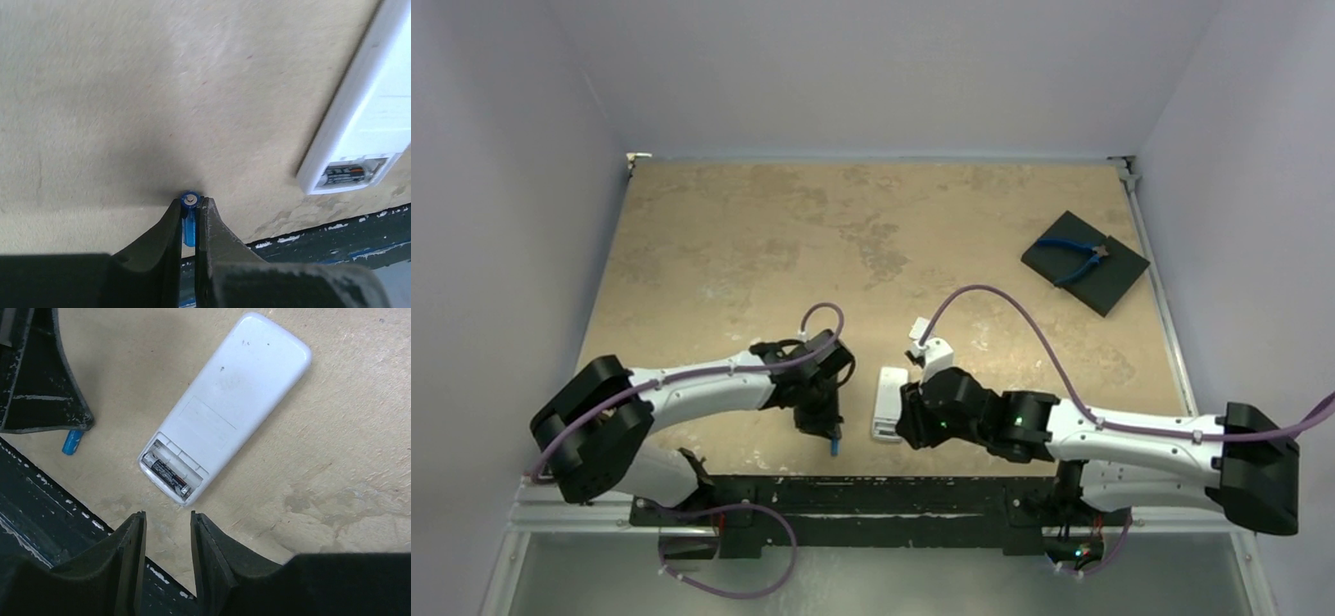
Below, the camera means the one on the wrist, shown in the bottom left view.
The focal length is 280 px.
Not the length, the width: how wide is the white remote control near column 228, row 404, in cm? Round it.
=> Probably around 5 cm.
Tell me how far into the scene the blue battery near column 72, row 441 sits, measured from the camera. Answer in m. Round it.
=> Approximately 0.24 m.
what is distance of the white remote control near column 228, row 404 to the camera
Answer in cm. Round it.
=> Somewhere near 18 cm.
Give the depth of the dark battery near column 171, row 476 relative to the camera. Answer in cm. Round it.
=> It's about 20 cm away.
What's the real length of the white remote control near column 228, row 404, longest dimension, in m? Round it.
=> It measures roughly 0.13 m.
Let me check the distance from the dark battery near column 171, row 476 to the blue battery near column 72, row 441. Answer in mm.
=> It comes to 97 mm.
